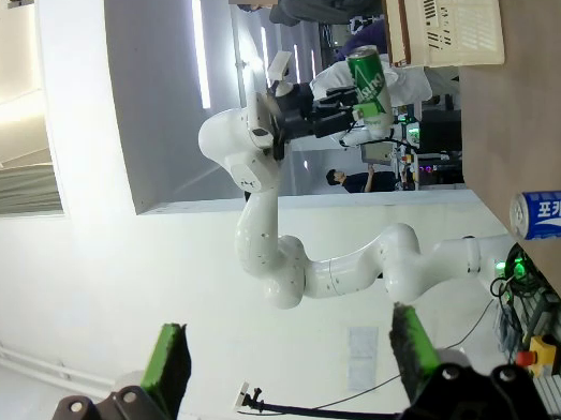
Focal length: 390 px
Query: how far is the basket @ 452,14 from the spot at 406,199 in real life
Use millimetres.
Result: Approximately 1446 millimetres
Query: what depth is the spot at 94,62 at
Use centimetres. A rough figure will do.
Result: Approximately 201 centimetres
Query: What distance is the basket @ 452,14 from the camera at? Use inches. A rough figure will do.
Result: Approximately 24 inches
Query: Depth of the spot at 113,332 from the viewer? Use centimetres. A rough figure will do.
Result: Approximately 269 centimetres
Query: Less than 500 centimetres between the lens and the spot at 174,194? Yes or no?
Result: Yes
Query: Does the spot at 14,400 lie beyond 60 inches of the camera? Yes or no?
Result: Yes
